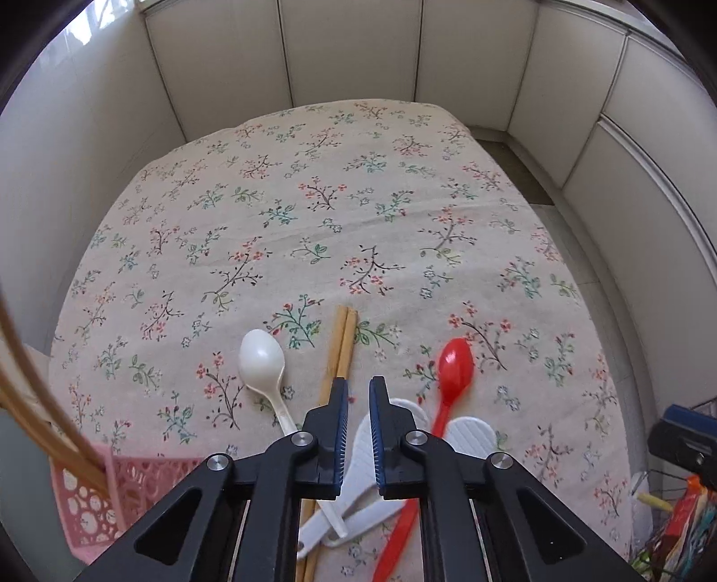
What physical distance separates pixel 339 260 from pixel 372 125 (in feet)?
0.83

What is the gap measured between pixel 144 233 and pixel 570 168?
101.5 centimetres

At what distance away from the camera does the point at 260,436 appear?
0.554 ft

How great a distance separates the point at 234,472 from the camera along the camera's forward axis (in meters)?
0.07

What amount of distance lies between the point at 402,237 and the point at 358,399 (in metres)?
0.15

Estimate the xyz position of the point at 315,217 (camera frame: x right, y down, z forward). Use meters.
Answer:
(-0.044, -0.095, 0.257)

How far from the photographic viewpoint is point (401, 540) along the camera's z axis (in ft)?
0.44

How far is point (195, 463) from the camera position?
0.479 ft

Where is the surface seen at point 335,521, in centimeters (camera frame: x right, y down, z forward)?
(-1.5, 13.0, 13.7)

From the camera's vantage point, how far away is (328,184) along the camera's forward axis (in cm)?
27.9

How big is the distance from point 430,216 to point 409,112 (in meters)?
0.25

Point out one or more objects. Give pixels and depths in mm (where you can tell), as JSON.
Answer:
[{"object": "red spoon", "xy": [453, 372], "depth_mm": 173}, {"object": "pink holder", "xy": [108, 497]}, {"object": "white spoon", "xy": [262, 363], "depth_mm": 178}, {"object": "floral tablecloth", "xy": [314, 202], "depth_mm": 267}]

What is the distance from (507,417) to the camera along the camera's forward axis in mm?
172

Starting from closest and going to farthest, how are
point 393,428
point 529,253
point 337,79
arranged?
point 393,428
point 529,253
point 337,79

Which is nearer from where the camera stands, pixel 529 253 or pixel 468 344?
pixel 468 344

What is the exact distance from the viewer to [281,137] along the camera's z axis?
32.9 centimetres

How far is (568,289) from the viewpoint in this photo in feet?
0.71

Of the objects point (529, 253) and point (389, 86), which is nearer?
point (529, 253)
